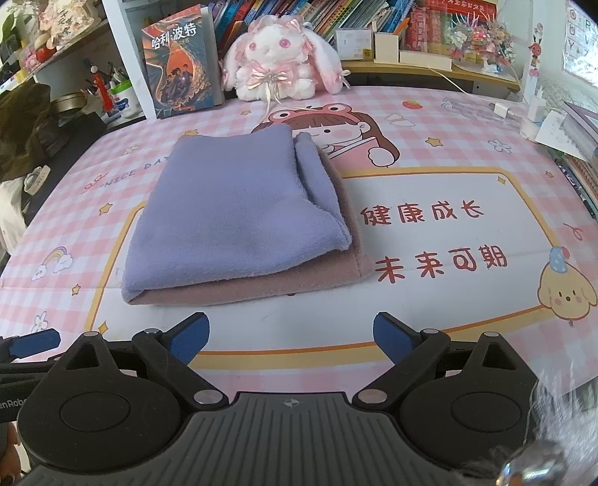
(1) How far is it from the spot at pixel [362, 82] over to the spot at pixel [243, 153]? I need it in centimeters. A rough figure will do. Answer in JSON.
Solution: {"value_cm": 41}
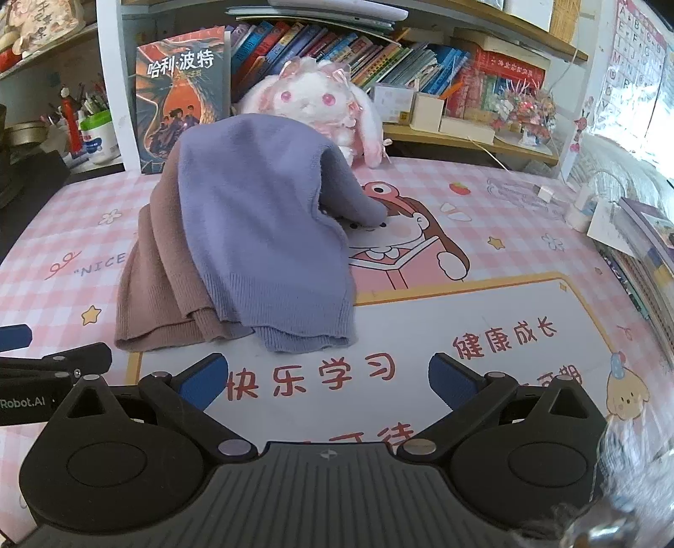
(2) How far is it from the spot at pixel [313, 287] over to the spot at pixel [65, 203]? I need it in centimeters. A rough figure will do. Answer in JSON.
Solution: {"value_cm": 49}
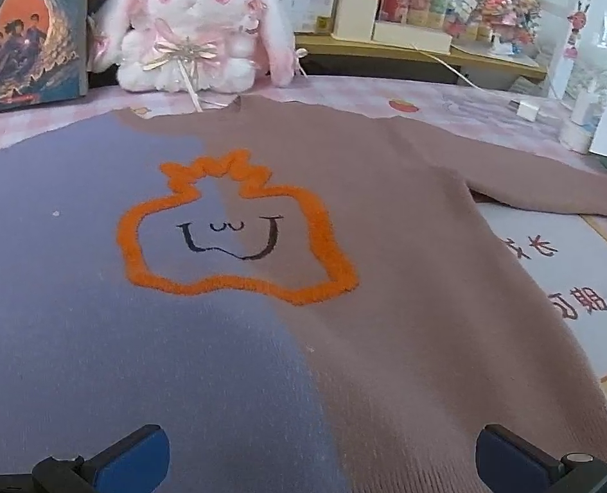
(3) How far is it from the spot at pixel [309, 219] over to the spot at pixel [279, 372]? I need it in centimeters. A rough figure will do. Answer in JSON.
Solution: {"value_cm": 15}
